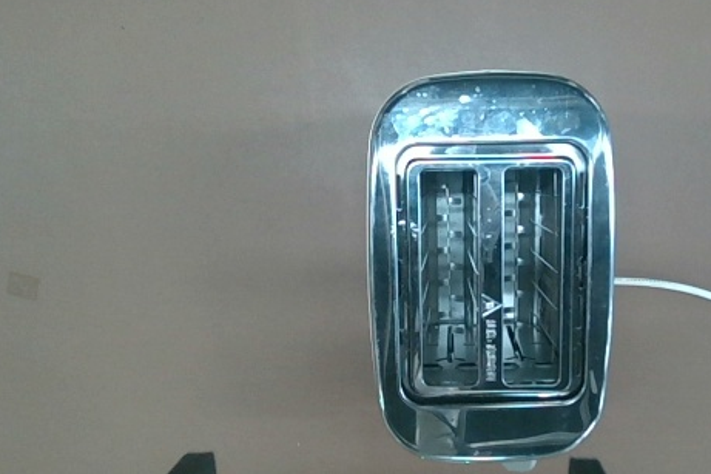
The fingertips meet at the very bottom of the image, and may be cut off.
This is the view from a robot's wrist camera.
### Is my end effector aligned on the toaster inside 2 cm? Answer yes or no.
No

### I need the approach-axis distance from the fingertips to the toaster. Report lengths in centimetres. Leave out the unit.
21.7

